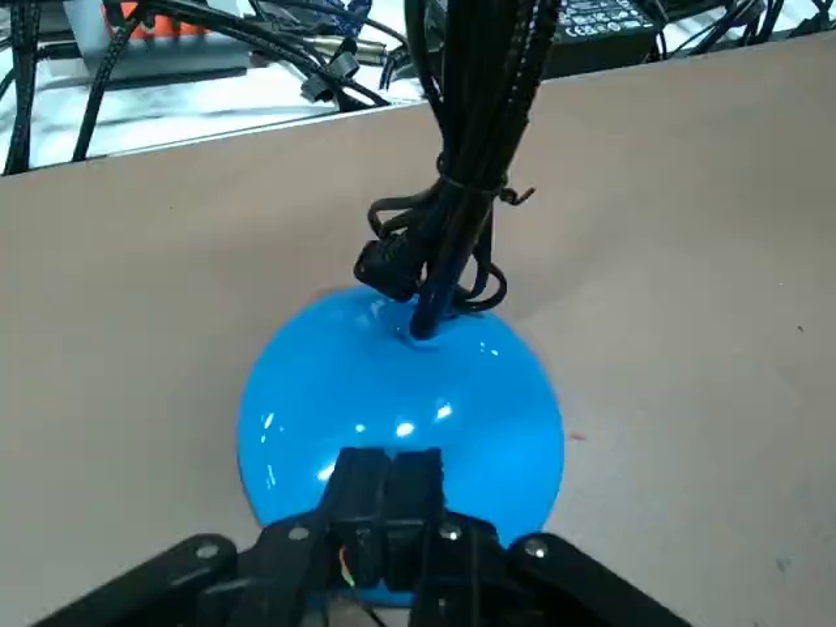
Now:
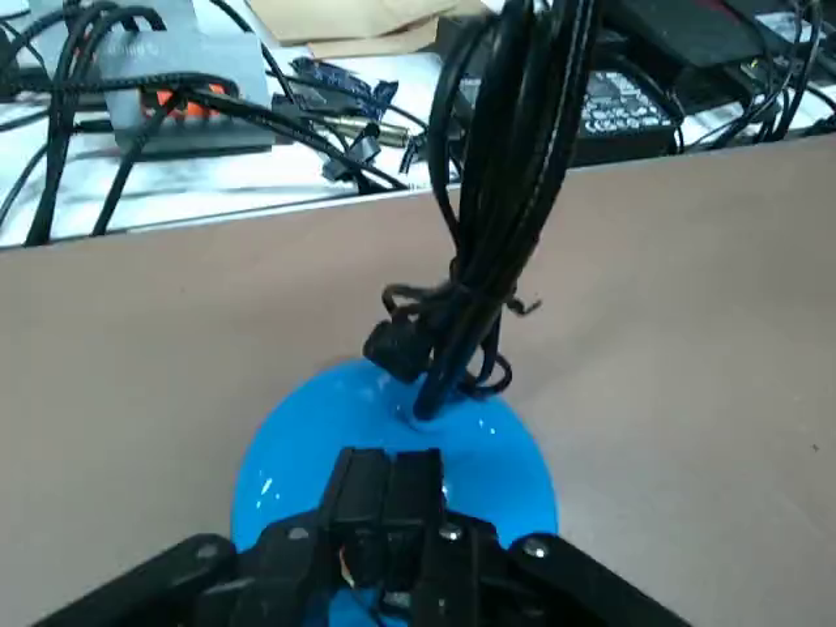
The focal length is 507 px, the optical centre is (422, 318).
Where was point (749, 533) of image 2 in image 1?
[737, 408]
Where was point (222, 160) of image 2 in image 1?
[197, 84]
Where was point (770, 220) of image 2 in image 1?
[753, 121]
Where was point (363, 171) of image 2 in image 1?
[344, 88]
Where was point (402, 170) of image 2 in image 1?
[383, 86]
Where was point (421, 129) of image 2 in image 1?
[398, 43]
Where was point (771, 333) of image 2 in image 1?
[756, 228]
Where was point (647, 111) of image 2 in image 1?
[628, 15]
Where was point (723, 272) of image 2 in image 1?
[708, 172]
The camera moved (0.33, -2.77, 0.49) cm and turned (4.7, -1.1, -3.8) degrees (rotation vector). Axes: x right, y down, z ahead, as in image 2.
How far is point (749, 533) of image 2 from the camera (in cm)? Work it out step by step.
Match in image 1: (737, 408)
Lens distortion: small
Corrected for the turn = (737, 408) rotated by (-4.7, 1.1, 3.8) degrees = (749, 475)
Shift in y = 475 − 533 = -58 px
Pixels from centre = 475 − 318 = 157 px
Depth = (focal length × move down − pixels from centre × move ahead) ÷ shift = (507 × (-2.77) − 157 × 0.49) ÷ (-58) = (-1404.39 − 76.93) ÷ (-58) = -1481.32 ÷ (-58) = 25.5 cm
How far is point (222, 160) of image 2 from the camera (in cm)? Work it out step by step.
Match in image 1: (197, 84)
Lens distortion: small
Corrected for the turn = (197, 84) rotated by (-4.7, 1.1, 3.8) degrees = (230, 121)
Shift in y = 121 − 160 = -39 px
Pixels from centre = 121 − 318 = -197 px
Depth = (focal length × move down − pixels from centre × move ahead) ÷ shift = (507 × (-2.77) − (-197) × 0.49) ÷ (-39) = (-1404.39 − (-96.53)) ÷ (-39) = -1307.86 ÷ (-39) = 33.5 cm
